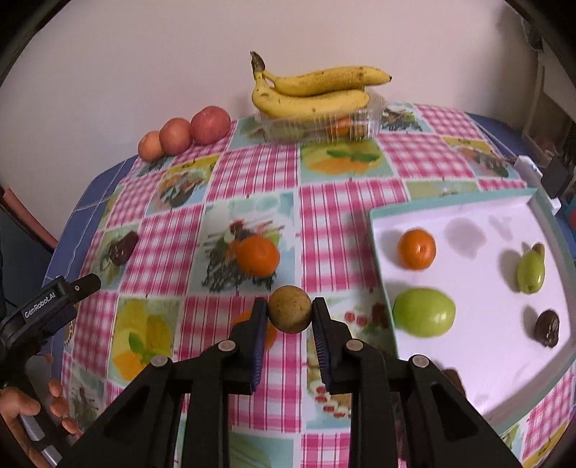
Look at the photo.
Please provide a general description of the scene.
The scene shows a table covered with a patterned cloth of pink checks and printed patches, on which various fruits are arranged. A white tray stands on the right, further fruits lie along the back edge, and black gripper jaws extend from the bottom of the view. A plain light-coloured wall is visible behind the table.
Distance of the small brown round fruit at pixel (290, 314) from the lens? No need to be exact. Say it as you would aloud.
One hundred eleven millimetres
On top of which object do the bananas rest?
A clear basket
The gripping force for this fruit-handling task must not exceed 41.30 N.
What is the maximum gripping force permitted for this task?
41.30 N
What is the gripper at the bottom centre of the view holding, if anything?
A brown round fruit
Camera distance of the spot at (343, 329)? No need to be exact. Say it as you would aloud.
Ninety-one millimetres
From the camera, how far is the white tray at pixel (464, 212)? No need to be exact. Say it as you would aloud.
One hundred ninety millimetres
